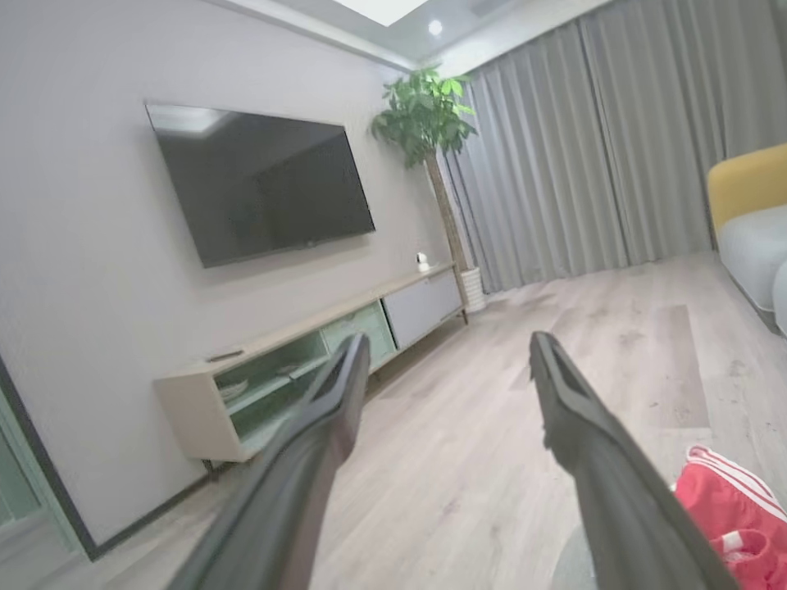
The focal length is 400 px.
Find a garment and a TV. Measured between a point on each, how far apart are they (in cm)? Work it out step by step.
Garment: pixel (729, 501), depth ≈ 35.3 cm
TV: pixel (262, 169), depth ≈ 203.8 cm
Difference across the image ≈ 150.9 cm
Depth difference = 203.8 − 35.3 = 168.5 cm
Distance = √(difference across the image² + depth difference²) = √(150.9² + 168.5²) = 226.2 cm
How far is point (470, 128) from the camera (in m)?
3.096
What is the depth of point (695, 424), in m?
1.151
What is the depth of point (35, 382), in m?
1.273
